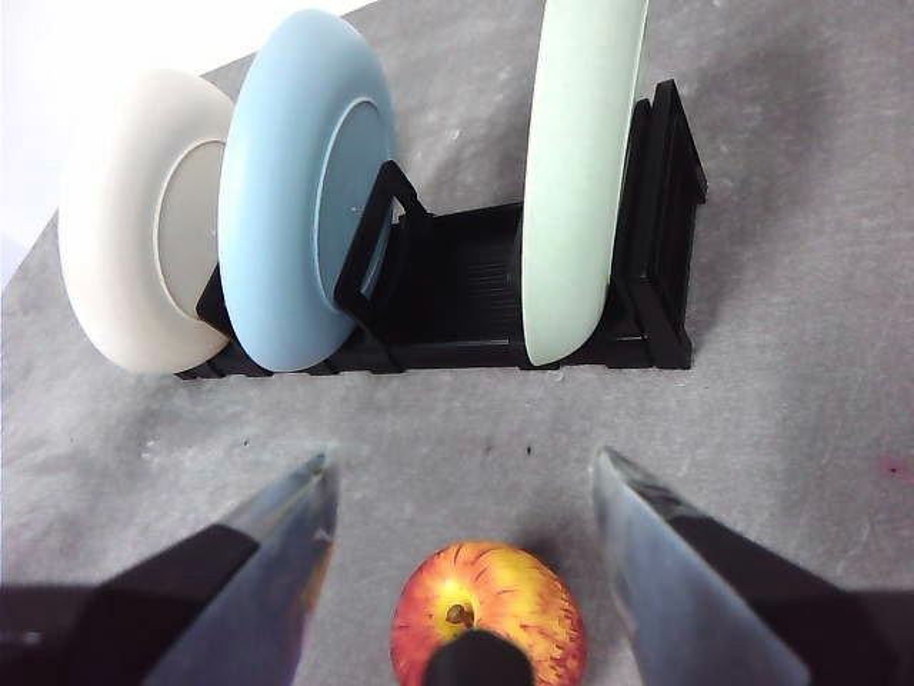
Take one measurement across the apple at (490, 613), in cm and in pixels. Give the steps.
Actual size ≈ 7.3 cm
Edge pixels: (394, 613), (579, 613)
Size in the image = 579 − 394 = 185 px
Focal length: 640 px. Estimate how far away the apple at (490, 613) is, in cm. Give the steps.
Depth = focal length × actual size ÷ size in the image = 640 × 7.3 ÷ 185 = 25.3 cm
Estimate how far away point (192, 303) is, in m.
0.41
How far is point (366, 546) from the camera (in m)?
0.35
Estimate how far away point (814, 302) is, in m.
0.30
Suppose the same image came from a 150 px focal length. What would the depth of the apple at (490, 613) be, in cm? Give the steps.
Depth = focal length × actual size ÷ size in the image = 150 × 7.3 ÷ 185 = 5.9 cm
